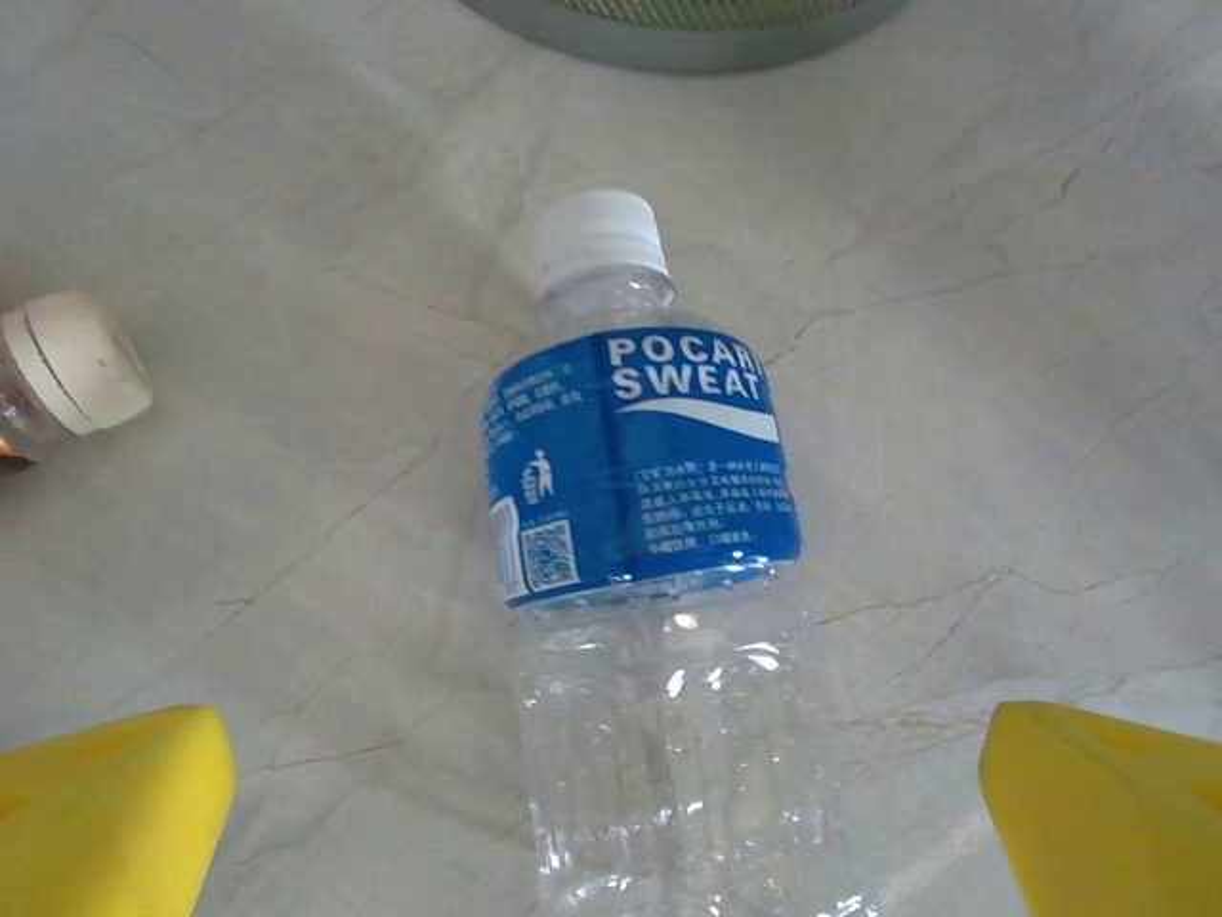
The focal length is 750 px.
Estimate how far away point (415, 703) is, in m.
0.181
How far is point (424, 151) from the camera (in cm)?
21.8
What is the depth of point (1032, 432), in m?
0.207
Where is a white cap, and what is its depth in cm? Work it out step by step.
Location: (79, 363)
Endpoints: (46, 298), (110, 426)
Size in the image = sqrt((110 - 46)**2 + (426 - 298)**2) = 143 px
Physical size ~ 3.1 cm
Depth = focal length * physical size / size in the image = 750 * 3.1 / 143 = 16.3 cm
